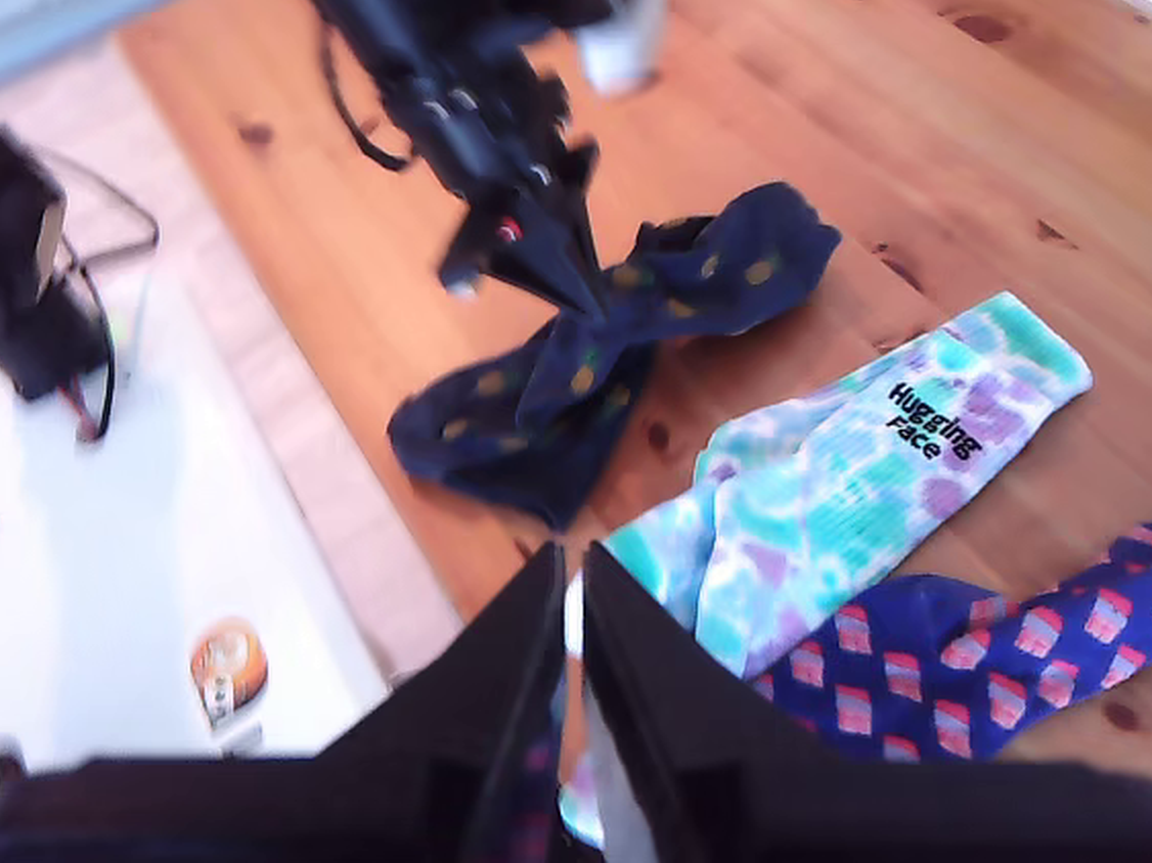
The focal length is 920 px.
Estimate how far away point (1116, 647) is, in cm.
39.8
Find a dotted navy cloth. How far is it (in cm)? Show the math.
Position in the image: (518, 432)
Opposite edges: (459, 489), (781, 184)
Span in the image = √((781 − 459)² + (489 − 184)²) = 444 px
True span ≈ 25.5 cm
Distance from the camera = focal length × true span ÷ span in the image = 920 × 25.5 ÷ 444 = 52.8 cm
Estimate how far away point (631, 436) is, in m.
0.513
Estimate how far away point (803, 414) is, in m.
0.497
